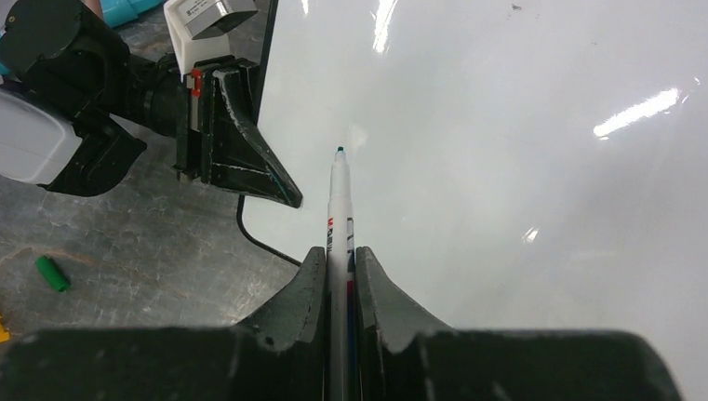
50cm: is the surface at x=637, y=46 farther than that from the camera? -> No.
Identify whichever of the surface at x=175, y=315 and the surface at x=379, y=180 lies farther from the camera. -> Looks like the surface at x=175, y=315.
What depth would a depth sensor at the camera report for the surface at x=581, y=62 in cm? -> Maybe 23.8cm.
